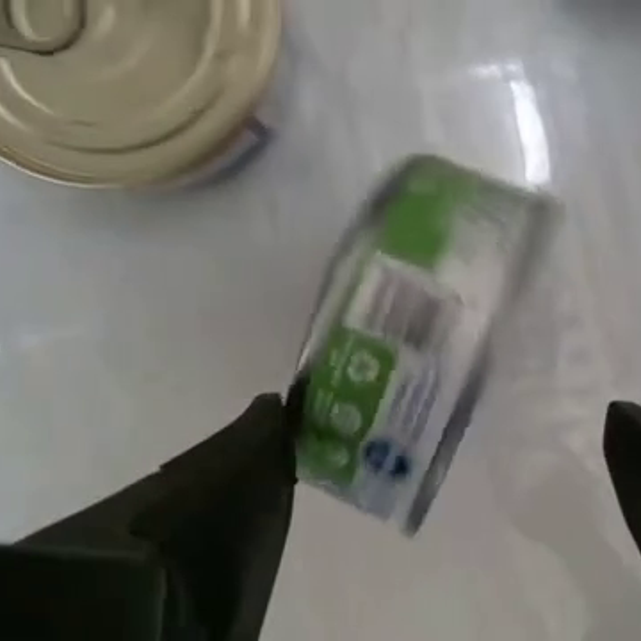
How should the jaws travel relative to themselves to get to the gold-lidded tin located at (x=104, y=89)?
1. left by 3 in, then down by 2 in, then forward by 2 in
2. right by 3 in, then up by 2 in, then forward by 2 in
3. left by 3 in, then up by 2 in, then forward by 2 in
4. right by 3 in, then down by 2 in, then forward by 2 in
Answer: 3
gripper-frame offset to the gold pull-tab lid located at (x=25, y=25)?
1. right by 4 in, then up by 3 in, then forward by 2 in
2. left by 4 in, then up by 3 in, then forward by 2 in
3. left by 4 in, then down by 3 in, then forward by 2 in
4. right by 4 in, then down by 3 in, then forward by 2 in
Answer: 2
